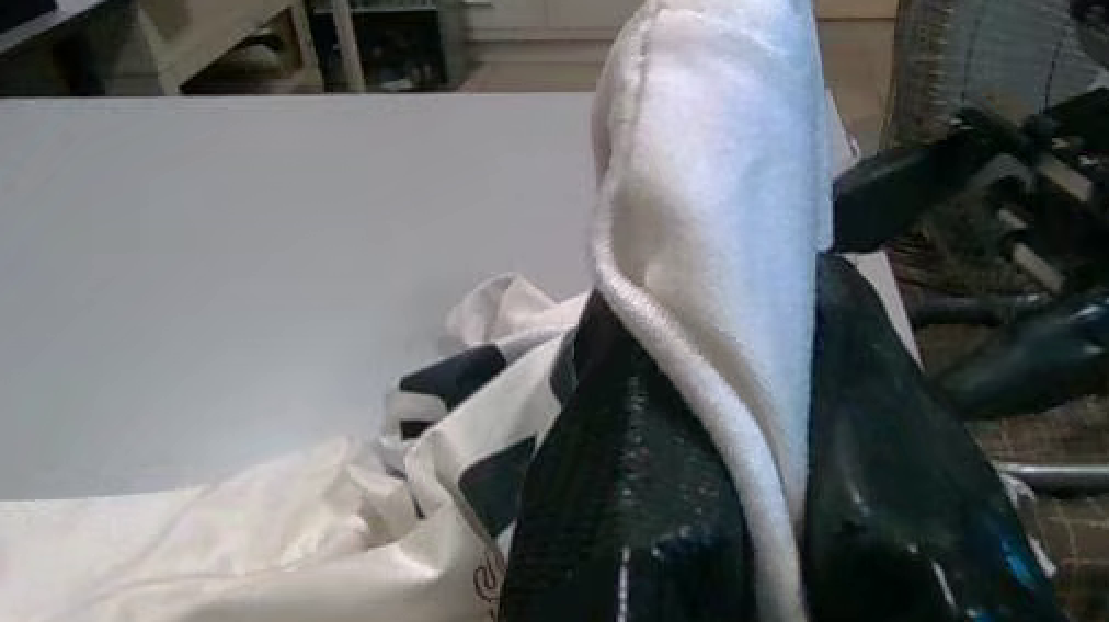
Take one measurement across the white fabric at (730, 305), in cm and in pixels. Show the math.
Real size ≈ 1.6 cm
Edge pixels: (610, 305), (812, 305)
Apparent size = 812 − 610 = 202 px
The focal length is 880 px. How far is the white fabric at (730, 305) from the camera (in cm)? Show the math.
Depth = focal length × real size / apparent size = 880 × 1.6 / 202 = 7.0 cm
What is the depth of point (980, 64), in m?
0.63
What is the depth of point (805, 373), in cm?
6.5
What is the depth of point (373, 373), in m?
0.40
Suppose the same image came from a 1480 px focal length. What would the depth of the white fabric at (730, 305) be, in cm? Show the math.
Depth = focal length × real size / apparent size = 1480 × 1.6 / 202 = 11.7 cm
